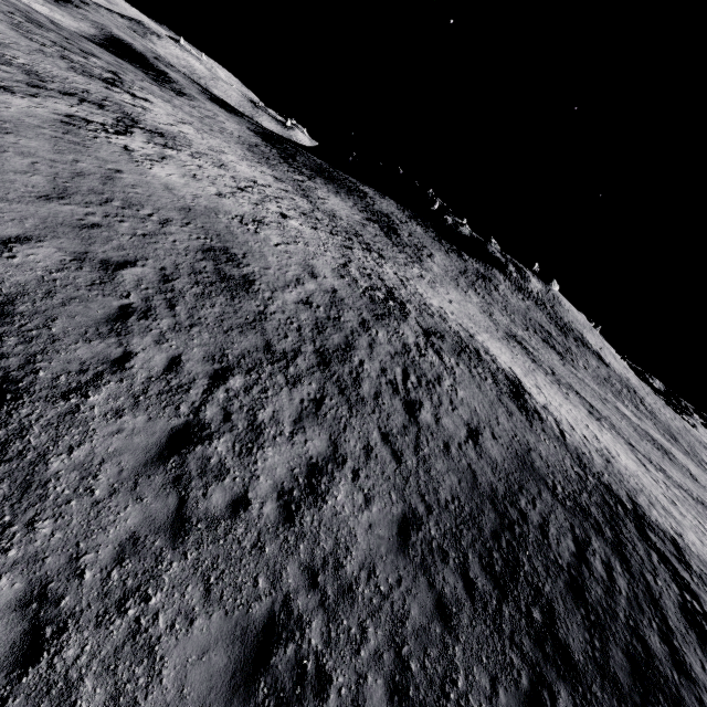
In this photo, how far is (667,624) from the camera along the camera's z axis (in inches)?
427

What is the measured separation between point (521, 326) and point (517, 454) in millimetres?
45385

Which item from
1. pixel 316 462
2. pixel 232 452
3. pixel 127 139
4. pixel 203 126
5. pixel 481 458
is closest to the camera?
pixel 232 452

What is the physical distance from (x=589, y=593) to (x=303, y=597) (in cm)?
893

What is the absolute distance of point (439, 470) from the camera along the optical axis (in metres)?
11.3

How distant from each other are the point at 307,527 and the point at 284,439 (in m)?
2.29

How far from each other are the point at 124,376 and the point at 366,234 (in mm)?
38002

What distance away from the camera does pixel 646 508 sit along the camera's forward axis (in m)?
17.2

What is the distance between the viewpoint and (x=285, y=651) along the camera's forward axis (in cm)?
588

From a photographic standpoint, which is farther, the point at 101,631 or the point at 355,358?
the point at 355,358

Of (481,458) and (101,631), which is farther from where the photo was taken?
(481,458)

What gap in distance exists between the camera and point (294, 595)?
6559 millimetres

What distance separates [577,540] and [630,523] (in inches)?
205

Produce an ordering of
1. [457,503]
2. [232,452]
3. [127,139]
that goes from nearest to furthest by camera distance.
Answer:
[232,452] < [457,503] < [127,139]

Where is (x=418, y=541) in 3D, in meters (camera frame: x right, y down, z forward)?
(1.61, 4.70, 8.83)

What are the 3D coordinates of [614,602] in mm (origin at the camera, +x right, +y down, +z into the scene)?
(7749, 7388, 10484)

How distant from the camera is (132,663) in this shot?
4.93 m

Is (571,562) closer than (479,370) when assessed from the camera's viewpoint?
Yes

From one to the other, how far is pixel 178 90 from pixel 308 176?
25767mm

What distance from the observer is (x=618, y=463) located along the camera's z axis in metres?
21.2

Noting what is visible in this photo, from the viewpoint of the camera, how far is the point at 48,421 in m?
6.59

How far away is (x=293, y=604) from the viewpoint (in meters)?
6.45

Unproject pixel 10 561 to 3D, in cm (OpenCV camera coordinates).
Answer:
(-491, 298, 506)
